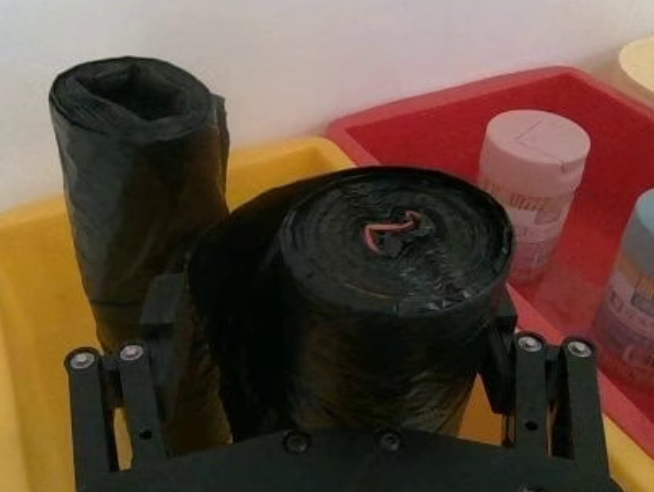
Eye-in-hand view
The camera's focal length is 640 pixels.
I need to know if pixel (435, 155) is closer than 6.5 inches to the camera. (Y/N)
N
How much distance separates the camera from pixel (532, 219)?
13.1 inches from the camera.
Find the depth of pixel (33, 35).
Estimated at 9.9 inches.
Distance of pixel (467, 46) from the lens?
Estimated at 15.0 inches.
